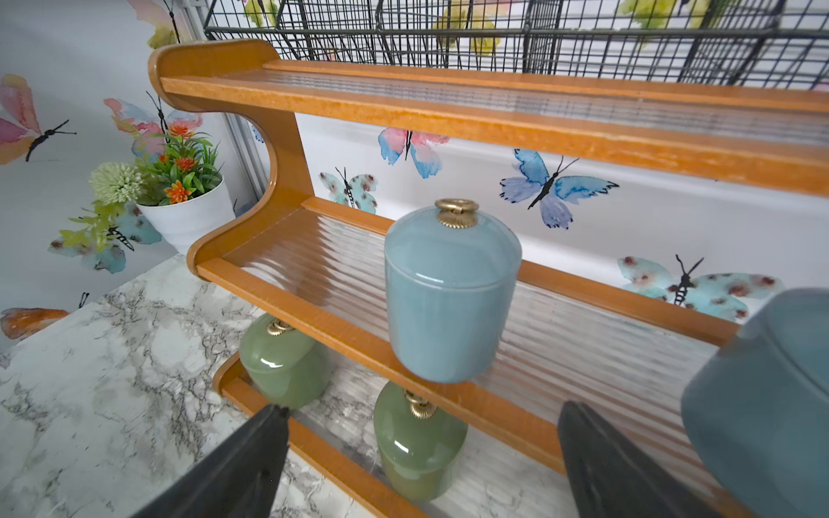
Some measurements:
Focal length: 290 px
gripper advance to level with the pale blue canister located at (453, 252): 6.3 cm
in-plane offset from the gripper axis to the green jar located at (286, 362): 12.3 cm left / 10.8 cm down
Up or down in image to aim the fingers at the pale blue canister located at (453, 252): Up
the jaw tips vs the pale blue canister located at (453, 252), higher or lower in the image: Lower
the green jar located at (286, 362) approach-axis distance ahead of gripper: 13.1 cm
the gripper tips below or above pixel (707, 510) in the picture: Above
